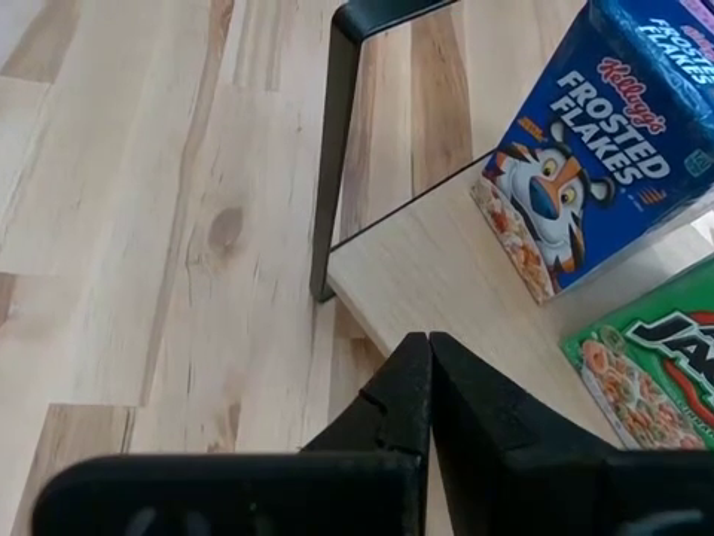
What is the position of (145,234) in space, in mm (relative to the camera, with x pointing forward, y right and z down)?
(278, -118, -19)

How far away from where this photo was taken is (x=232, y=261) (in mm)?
278

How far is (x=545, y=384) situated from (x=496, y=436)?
0.601ft

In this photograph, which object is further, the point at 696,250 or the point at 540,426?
the point at 696,250

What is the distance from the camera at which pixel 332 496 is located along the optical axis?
0.035m

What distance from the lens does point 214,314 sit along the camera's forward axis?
265 millimetres

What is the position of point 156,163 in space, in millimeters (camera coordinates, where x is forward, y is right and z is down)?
(297, -119, -63)

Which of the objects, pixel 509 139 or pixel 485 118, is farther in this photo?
pixel 485 118

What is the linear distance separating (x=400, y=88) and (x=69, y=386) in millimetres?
274

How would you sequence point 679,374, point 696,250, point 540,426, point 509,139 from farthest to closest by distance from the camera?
point 696,250
point 509,139
point 679,374
point 540,426

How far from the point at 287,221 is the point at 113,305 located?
0.340 feet

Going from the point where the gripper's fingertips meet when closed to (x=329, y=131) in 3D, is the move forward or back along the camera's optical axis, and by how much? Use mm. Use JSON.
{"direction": "forward", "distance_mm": 45}

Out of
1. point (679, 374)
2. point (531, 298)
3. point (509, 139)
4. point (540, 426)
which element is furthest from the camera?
point (531, 298)

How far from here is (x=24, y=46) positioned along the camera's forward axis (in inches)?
12.45

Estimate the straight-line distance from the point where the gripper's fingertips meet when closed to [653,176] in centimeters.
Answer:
10.9

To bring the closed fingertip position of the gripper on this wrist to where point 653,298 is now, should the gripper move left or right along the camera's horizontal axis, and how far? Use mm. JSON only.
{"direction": "right", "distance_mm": 92}

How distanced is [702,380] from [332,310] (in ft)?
0.580

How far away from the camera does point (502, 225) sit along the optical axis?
245mm

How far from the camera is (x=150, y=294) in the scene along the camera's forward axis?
265 mm

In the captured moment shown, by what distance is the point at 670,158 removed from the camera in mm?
151

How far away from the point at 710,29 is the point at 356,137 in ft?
0.683

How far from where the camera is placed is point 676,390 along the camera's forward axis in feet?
0.577

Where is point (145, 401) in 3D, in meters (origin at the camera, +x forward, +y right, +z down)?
(0.244, -0.104, 0.065)

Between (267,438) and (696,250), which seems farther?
(696,250)

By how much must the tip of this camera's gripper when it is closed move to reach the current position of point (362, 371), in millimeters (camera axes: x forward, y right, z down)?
(155, -14, 37)

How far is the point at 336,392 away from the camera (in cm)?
25.7
